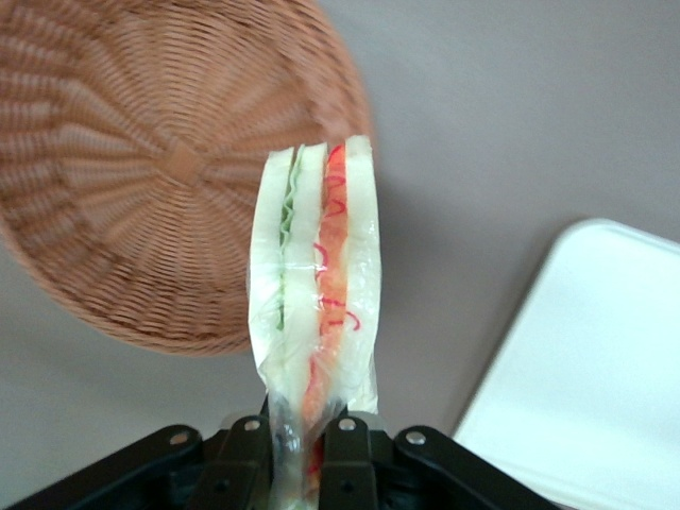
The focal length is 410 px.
[request] The surface at (78, 96) or the surface at (631, 368), farther from camera?
[reply] surface at (631, 368)
[request] Is the sandwich more than 30 centimetres from where the picture was taken? (yes/no)
[reply] No
